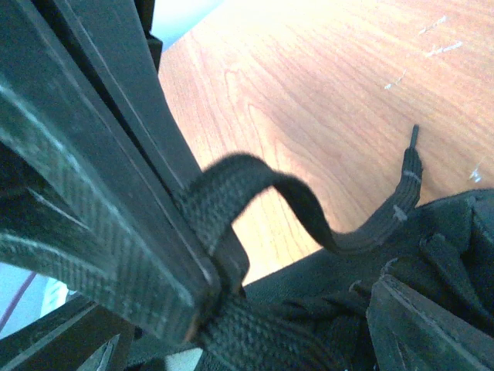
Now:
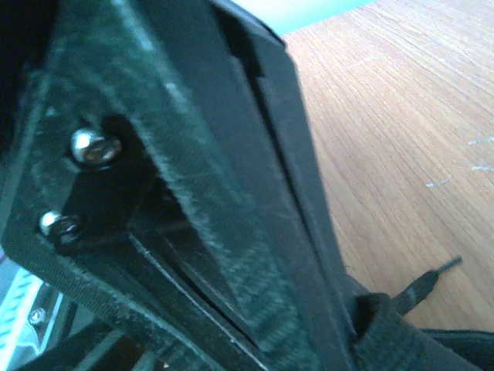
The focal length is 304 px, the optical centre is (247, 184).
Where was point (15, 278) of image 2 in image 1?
[43, 297]
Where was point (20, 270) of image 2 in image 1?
[45, 289]
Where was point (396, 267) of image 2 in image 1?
[368, 173]
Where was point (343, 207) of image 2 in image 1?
[310, 136]
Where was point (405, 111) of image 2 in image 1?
[353, 26]
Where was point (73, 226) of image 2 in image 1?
out of view
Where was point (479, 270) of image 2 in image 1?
[446, 148]
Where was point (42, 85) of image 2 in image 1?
out of view
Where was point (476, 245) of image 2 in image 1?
[440, 126]
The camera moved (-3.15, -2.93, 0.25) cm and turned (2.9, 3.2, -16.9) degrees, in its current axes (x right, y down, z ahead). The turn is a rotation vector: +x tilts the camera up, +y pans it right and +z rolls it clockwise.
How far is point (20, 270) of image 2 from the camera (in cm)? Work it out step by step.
Same point in image 1: (45, 289)
Lens distortion: small
Corrected for the turn = (45, 289) rotated by (-2.9, -3.2, 16.9) degrees = (-9, 241)
Shift in x = -9 - 20 = -29 px
Pixels from centre = -9 - 247 = -256 px
Depth = (focal length × move right - pixels from centre × move ahead) / shift = (304 × (-3.15) - (-256) × 0.25) / (-29) = (-957.6 - (-64)) / (-29) = -893.6 / (-29) = 30.8 cm
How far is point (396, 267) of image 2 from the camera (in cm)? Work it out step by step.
Same point in image 1: (368, 173)
Lens distortion: small
Corrected for the turn = (368, 173) rotated by (-2.9, -3.2, 16.9) degrees = (345, 221)
Shift in x = 345 - 396 = -51 px
Pixels from centre = 345 - 247 = 98 px
Depth = (focal length × move right - pixels from centre × move ahead) / shift = (304 × (-3.15) - 98 × 0.25) / (-51) = (-957.6 - 24.5) / (-51) = -982.1 / (-51) = 19.3 cm
